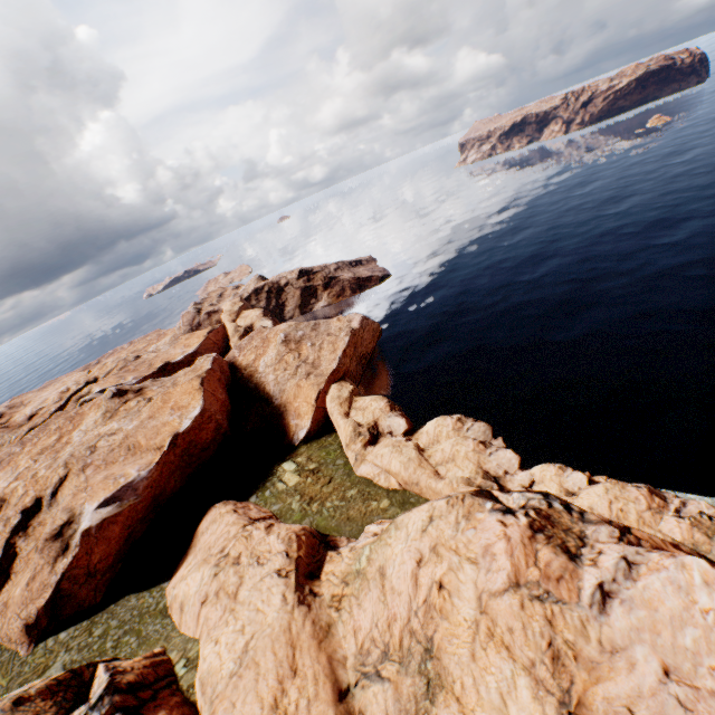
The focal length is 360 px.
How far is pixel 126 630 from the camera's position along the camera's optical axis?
25719mm

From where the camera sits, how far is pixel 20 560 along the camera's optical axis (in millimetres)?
31812

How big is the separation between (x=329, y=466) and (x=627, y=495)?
2589 centimetres

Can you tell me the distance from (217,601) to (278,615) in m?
5.05

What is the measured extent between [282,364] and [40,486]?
3133 centimetres

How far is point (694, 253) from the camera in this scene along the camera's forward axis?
4984 centimetres

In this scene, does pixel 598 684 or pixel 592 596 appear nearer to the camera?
pixel 598 684

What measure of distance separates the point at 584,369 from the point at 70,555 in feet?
168

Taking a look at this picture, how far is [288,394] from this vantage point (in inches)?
1933

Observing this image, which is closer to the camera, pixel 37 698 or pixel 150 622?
pixel 37 698

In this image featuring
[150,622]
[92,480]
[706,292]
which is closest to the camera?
[150,622]

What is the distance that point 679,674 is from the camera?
48.0 ft

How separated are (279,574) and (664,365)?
40362 mm

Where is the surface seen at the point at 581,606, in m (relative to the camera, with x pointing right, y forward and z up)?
(10.40, 16.59, -11.54)

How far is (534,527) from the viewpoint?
62.2ft

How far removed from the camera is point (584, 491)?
24578 millimetres

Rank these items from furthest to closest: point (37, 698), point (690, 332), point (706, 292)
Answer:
1. point (706, 292)
2. point (690, 332)
3. point (37, 698)

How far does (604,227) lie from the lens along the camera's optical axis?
66.8m

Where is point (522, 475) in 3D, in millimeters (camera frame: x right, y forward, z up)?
(13641, 29594, -9757)

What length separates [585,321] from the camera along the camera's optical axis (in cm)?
4628

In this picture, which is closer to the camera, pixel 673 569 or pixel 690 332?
pixel 673 569

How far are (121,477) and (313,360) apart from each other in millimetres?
27542

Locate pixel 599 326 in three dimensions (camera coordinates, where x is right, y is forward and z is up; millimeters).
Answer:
(30022, 44375, 3813)
